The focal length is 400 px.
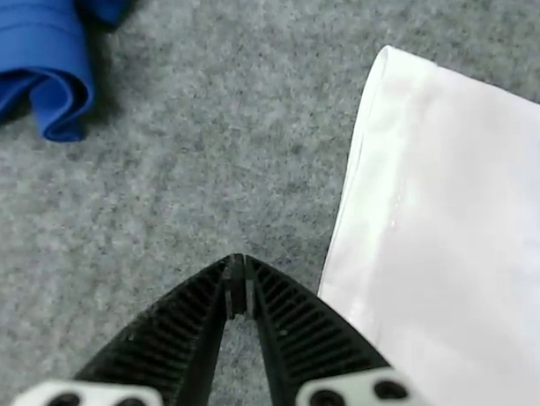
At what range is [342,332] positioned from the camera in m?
0.096

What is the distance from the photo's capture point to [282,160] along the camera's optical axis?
6.86 inches

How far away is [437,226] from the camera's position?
0.172 meters

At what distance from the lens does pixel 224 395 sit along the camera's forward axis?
0.167 m

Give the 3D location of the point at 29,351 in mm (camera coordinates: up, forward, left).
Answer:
(-62, 164, 100)

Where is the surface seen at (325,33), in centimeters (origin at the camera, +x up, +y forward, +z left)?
(7.5, 17.8, -2.4)

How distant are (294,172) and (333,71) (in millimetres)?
48

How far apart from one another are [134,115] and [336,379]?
13.5cm

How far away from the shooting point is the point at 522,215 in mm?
175

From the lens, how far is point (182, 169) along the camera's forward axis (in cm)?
17.0

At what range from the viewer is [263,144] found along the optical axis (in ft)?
0.570

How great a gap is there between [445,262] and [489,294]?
0.023 metres

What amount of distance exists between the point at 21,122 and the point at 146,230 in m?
0.069

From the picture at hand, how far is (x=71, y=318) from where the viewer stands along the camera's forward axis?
0.544 feet

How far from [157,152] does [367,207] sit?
0.306 ft

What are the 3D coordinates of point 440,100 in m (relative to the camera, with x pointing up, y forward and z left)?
(0.044, 0.177, -0.074)

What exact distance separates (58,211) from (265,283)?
10.2cm

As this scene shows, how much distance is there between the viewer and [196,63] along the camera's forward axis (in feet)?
0.564
